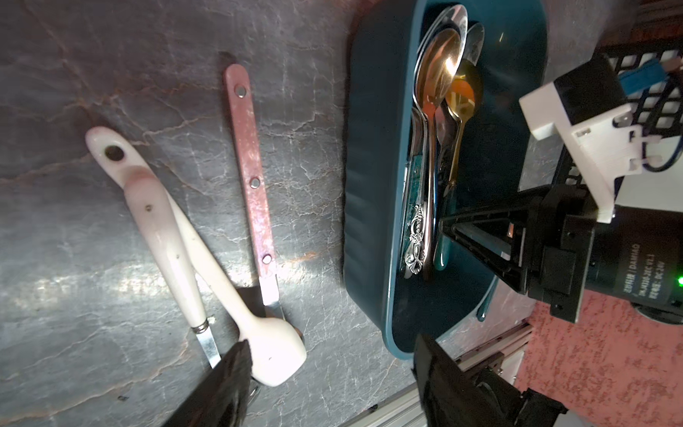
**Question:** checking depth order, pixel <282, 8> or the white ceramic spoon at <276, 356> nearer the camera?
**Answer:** Pixel <282, 8>

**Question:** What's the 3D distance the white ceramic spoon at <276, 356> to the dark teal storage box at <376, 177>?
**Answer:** 12.4 cm

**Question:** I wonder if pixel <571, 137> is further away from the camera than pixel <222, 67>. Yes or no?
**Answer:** Yes

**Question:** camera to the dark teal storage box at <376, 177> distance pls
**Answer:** 15.2 cm

